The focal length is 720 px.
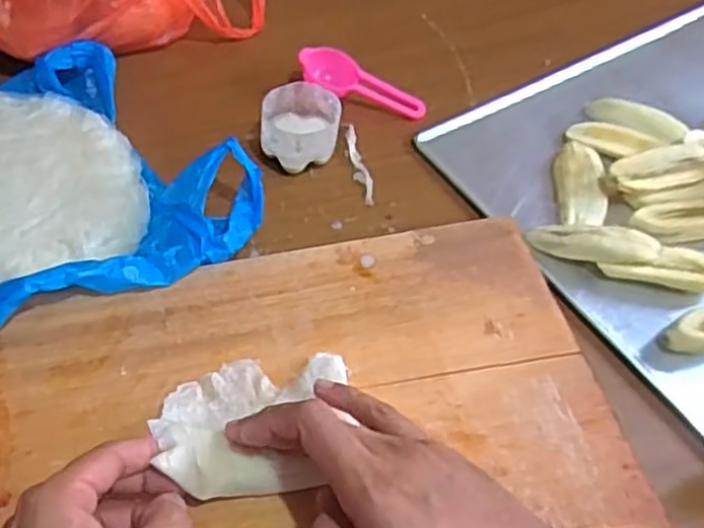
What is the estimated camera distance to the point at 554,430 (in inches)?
17.22

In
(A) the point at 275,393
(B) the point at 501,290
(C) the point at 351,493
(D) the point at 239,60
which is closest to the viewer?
(C) the point at 351,493

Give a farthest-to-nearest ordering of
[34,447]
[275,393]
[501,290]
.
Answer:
[501,290] → [275,393] → [34,447]

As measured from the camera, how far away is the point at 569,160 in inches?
23.07

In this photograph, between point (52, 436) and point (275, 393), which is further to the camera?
point (275, 393)

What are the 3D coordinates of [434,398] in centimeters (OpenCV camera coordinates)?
(4.4, 8.0, 43.6)

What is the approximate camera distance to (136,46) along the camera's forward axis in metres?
0.608

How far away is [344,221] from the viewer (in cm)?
54.0

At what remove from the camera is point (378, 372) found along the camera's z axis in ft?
1.460

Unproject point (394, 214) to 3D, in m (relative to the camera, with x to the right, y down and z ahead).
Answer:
(0.025, -0.034, 0.549)

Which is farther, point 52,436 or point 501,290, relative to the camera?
point 501,290

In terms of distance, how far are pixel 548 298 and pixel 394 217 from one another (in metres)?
0.121

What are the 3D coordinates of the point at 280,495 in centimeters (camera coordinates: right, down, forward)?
(-4.0, 12.6, 38.3)

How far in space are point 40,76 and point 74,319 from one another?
24.6cm

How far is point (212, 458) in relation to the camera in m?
0.368

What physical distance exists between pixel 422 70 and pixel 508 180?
0.447 feet

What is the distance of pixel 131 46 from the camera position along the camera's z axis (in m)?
0.606

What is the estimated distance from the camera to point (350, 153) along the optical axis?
580 millimetres

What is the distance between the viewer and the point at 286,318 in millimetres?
457

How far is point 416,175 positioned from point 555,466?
244 millimetres

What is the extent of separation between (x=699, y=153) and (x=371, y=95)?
23.4 centimetres

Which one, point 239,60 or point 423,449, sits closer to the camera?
point 423,449

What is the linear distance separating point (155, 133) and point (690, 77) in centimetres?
43.3
